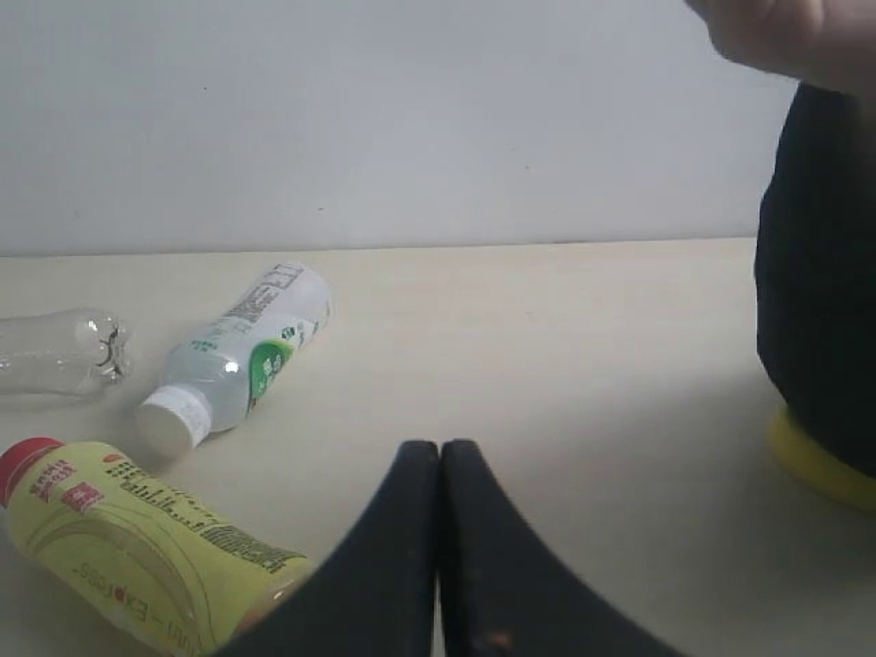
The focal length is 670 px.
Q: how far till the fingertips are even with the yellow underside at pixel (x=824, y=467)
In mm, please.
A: 223 mm ahead.
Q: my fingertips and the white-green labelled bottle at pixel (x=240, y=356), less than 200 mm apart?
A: no
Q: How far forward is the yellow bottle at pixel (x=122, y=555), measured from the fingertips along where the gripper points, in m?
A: Approximately 0.136 m.
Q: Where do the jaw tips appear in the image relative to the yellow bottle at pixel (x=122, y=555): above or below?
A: The jaw tips appear above the yellow bottle at pixel (x=122, y=555) in the image.
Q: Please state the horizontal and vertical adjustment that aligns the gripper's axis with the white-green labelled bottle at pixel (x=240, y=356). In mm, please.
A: Move 123 mm to the left and 114 mm down.
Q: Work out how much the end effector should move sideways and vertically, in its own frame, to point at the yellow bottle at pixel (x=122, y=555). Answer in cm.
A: The alignment correction needed for the yellow bottle at pixel (x=122, y=555) in the end effector's frame is 13.3 cm to the left and 13.2 cm down.
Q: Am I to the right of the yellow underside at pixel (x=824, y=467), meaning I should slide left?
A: no
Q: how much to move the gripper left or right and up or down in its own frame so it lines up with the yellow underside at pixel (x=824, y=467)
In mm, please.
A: Aligning the claw with the yellow underside at pixel (x=824, y=467) in gripper coordinates takes 222 mm to the right and 149 mm down.
